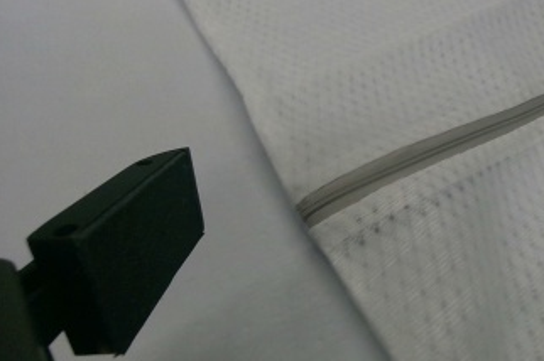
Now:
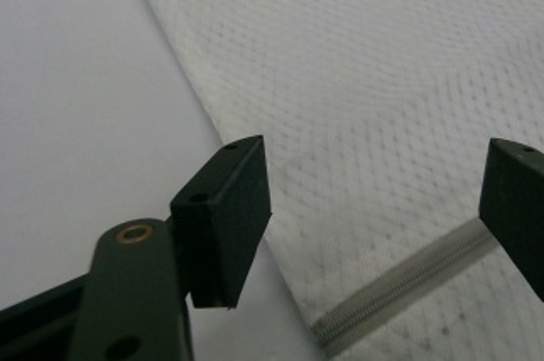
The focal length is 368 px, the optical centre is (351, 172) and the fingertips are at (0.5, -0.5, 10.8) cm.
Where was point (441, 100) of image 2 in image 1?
[415, 55]
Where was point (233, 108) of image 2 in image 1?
[239, 54]
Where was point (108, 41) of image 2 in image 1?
[130, 0]
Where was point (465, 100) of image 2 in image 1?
[435, 56]
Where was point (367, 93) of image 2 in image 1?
[352, 50]
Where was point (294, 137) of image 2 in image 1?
[290, 77]
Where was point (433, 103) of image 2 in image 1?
[407, 57]
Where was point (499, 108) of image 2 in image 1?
[463, 63]
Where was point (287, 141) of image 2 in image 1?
[284, 80]
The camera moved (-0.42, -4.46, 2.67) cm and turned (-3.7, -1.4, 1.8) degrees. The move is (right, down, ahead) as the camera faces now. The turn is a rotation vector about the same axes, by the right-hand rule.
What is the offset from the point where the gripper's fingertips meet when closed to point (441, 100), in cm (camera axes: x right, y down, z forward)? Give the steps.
Match in image 1: (415, 55)
Lens distortion: small
Without the rotation = (415, 55) rotated by (3.7, 1.4, -1.8) degrees = (422, 25)
Disparity in y = 25 − 100 = -75 px
Pixels from centre = 25 − 172 = -147 px
Depth = (focal length × move down − pixels from centre × move ahead) ÷ disparity = (368 × (-4.46) − (-147) × 2.67) ÷ (-75) = (-1641.28 − (-392.49)) ÷ (-75) = -1248.79 ÷ (-75) = 16.7 cm
Right of the camera = (x − centre x) × depth ÷ focal length = (441 − 351) × 16.7 ÷ 368 = 4.1 cm
Down from the camera = (y − centre y) × depth ÷ focal length = (100 − 172) × 16.7 ÷ 368 = -3.3 cm
Offset = (right, down, depth) − fingertips = (4.1, -3.3, 16.7) − (0.5, -0.5, 10.8) = (3.6, -2.8, 5.9) cm
If I closed now, would that point be between the fingertips? no
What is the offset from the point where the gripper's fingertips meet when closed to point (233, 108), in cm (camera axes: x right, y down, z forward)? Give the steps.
Match in image 1: (239, 54)
Lens distortion: small
Without the rotation = (239, 54) rotated by (3.7, 1.4, -1.8) degrees = (242, 32)
Disparity in y = 32 − 108 = -76 px
Pixels from centre = 32 − 172 = -140 px
Depth = (focal length × move down − pixels from centre × move ahead) ÷ disparity = (368 × (-4.46) − (-140) × 2.67) ÷ (-76) = (-1641.28 − (-373.8)) ÷ (-76) = -1267.48 ÷ (-76) = 16.7 cm
Right of the camera = (x − centre x) × depth ÷ focal length = (233 − 351) × 16.7 ÷ 368 = -5.4 cm
Down from the camera = (y − centre y) × depth ÷ focal length = (108 − 172) × 16.7 ÷ 368 = -2.9 cm
Offset = (right, down, depth) − fingertips = (-5.4, -2.9, 16.7) − (0.5, -0.5, 10.8) = (-5.9, -2.4, 5.9) cm
If I closed now, would that point be between the fingertips? no
